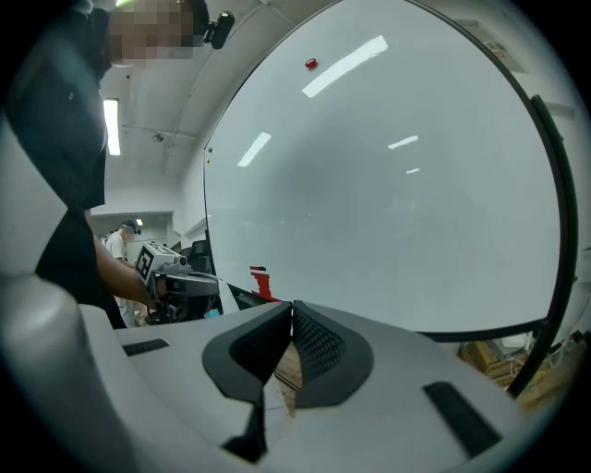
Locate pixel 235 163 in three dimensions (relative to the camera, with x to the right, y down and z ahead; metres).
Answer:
(-0.225, -0.267, 0.471)

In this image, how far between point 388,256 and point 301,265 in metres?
0.180

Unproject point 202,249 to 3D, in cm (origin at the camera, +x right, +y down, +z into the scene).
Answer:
(-107.2, 17.7, 143.3)

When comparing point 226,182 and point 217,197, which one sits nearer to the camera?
point 226,182

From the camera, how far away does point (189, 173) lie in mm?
2359

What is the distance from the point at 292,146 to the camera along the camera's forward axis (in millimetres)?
284

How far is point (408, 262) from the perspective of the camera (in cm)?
16.8

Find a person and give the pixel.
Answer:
[119,243]

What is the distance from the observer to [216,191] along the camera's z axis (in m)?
0.634

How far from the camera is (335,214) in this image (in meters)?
0.240

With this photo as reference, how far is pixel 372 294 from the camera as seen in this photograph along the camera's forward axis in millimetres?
209

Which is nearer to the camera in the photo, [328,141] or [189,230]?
[328,141]

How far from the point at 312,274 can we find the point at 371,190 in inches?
7.84

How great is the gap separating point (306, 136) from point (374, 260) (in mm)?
273

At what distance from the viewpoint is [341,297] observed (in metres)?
0.250

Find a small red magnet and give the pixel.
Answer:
(312, 64)

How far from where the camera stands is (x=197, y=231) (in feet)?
8.266

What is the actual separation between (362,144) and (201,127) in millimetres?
2912

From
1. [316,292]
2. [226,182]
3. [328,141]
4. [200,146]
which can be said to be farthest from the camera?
[200,146]
